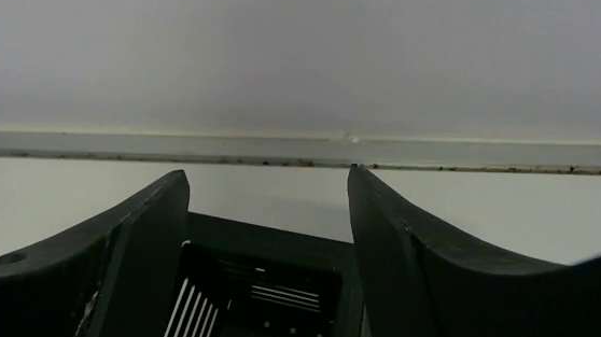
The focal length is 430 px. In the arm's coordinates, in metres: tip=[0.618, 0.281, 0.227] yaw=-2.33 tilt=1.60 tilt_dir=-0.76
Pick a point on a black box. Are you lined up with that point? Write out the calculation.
Black box: pixel (257, 293)
Where the gripper would land if lowered straight down: (286, 252)
Gap right in the image ≈ -0.022 m
Gap up in the image ≈ 0.003 m
Image right, in the arm's axes = (cos(yaw), sin(yaw)) = (cos(-2.33), sin(-2.33)) = (-0.688, -0.725)
Image up, in the arm's axes = (-sin(yaw), cos(yaw)) = (0.725, -0.688)
Move = gap right × image right + gap up × image up = -0.022 × (-0.688, -0.725) + 0.003 × (0.725, -0.688) = (0.017, 0.014) m
Target = tip + move = (0.618, 0.281) + (0.017, 0.014) = (0.635, 0.295) m
Distance to move = √(0.017² + 0.014²) = 0.022 m
Lined up (within 0.02 m)? 0.022 ≥ 0.02, so no
